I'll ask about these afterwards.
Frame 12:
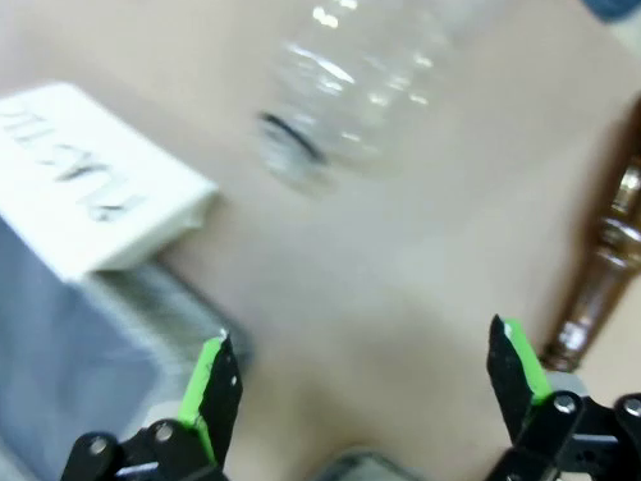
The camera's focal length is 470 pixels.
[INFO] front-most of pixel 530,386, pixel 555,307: pixel 530,386
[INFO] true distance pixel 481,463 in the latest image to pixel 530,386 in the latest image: 16.3 cm
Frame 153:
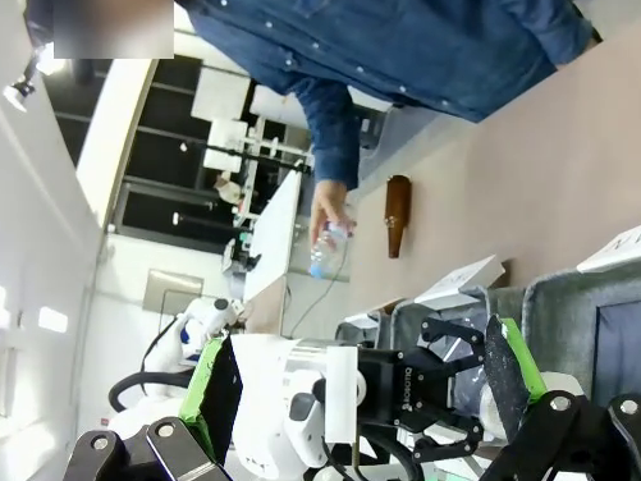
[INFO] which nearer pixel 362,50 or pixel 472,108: pixel 362,50
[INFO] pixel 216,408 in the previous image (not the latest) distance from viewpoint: 12.3 cm
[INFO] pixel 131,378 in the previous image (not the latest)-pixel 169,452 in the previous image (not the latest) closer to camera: pixel 169,452 in the previous image (not the latest)
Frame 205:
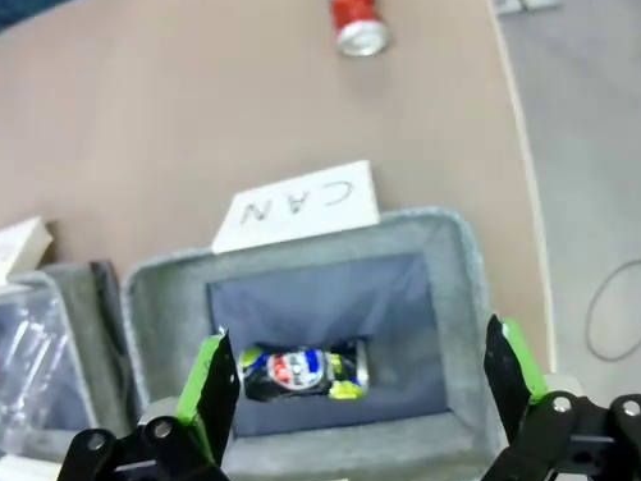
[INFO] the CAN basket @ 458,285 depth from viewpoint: 34.0 cm
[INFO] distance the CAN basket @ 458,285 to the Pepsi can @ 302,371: 13.4 cm
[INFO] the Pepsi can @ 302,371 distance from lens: 34.0 cm
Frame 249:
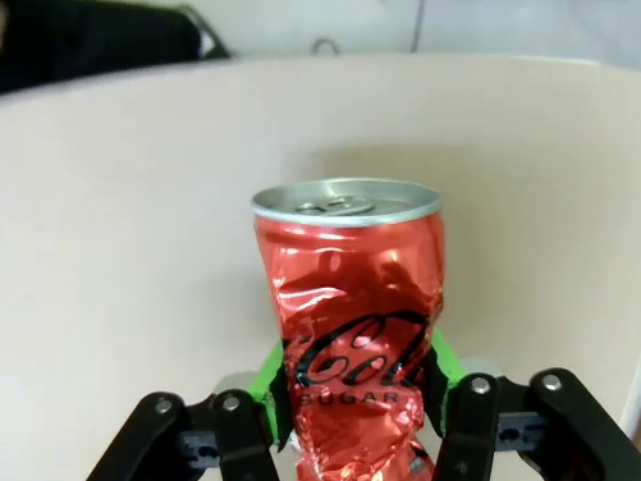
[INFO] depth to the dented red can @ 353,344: 11.9 cm
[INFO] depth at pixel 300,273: 11.7 cm
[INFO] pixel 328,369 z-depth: 12.1 cm
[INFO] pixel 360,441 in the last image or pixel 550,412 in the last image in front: pixel 550,412 in the last image
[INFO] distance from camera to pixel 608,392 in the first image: 21.5 cm
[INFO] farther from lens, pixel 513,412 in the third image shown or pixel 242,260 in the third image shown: pixel 242,260 in the third image shown
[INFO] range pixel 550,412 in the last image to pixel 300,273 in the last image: 7.1 cm
